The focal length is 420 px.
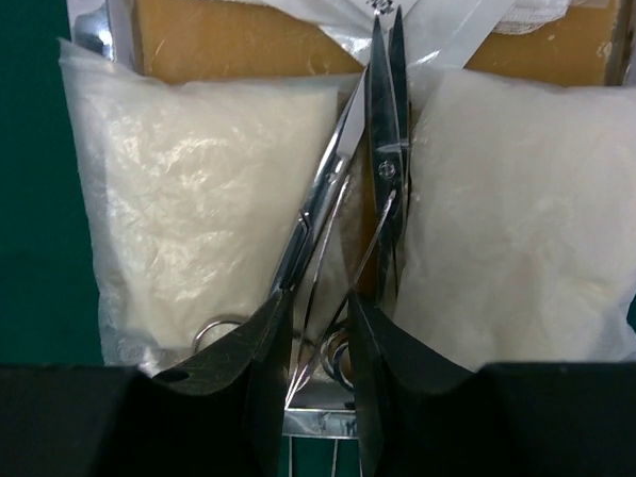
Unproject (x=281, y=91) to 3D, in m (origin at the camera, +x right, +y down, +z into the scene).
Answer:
(-0.012, -0.047, 0.135)

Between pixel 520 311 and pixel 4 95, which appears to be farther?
pixel 4 95

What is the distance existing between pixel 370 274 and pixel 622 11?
4.53 inches

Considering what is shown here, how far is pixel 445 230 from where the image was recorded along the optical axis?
0.415ft

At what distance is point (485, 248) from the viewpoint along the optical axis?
123mm

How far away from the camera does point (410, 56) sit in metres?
0.131

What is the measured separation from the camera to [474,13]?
12.2 centimetres

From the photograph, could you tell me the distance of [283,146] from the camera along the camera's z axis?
0.138 m

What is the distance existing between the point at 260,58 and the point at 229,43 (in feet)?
0.036

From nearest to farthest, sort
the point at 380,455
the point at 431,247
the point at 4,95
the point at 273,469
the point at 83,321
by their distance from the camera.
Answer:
the point at 380,455, the point at 273,469, the point at 431,247, the point at 4,95, the point at 83,321

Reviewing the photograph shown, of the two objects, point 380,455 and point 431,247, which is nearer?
point 380,455

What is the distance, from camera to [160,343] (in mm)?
161

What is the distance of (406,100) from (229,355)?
0.094 m

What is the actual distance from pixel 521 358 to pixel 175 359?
12.4cm

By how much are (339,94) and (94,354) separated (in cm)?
14.6

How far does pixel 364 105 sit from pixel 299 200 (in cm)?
3.8

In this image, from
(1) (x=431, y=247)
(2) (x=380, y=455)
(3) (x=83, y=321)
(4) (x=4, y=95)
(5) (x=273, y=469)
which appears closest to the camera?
(2) (x=380, y=455)

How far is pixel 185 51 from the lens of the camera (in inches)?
5.48

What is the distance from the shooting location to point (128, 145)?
0.434ft

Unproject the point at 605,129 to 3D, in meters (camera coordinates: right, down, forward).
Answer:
(0.080, -0.030, 0.115)

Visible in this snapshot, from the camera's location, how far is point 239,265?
151 mm

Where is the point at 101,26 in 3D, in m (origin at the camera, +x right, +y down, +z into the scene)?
(-0.068, -0.067, 0.132)

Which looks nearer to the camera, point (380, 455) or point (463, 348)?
point (380, 455)
